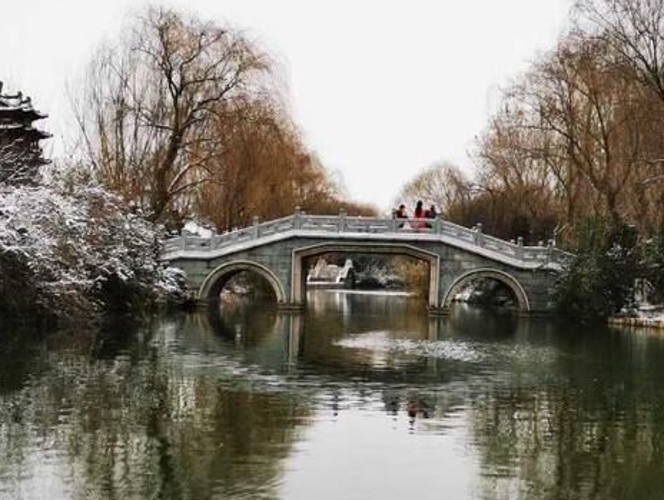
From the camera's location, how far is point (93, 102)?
1479 inches

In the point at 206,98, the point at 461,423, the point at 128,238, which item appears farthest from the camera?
the point at 206,98

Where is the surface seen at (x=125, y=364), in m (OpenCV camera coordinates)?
(-3.13, 1.74, 16.33)

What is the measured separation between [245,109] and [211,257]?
515 centimetres

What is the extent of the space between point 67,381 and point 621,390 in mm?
7307

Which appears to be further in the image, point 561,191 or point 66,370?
point 561,191

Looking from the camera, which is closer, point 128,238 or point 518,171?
point 128,238

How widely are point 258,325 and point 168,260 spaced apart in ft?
30.5

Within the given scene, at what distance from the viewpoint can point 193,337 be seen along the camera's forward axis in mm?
23065

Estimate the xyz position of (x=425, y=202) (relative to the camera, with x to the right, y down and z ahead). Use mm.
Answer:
(6439, -3238, 73877)

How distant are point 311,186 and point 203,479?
52534 mm

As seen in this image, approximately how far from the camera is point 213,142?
120ft

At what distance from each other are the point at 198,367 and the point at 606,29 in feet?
59.2

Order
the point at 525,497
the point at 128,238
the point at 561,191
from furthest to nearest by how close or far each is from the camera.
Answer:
the point at 561,191 > the point at 128,238 > the point at 525,497

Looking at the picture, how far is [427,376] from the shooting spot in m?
16.0

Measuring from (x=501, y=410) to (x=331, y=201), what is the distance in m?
54.4

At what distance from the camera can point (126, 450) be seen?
9.22 meters

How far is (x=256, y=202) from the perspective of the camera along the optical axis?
42795 millimetres

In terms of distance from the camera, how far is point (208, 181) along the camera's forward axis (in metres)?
38.4

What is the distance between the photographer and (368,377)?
15.7m

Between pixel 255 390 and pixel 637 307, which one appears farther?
pixel 637 307

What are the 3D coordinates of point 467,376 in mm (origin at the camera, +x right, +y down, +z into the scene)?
(2032, 1892, 16073)

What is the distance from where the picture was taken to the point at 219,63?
1436 inches
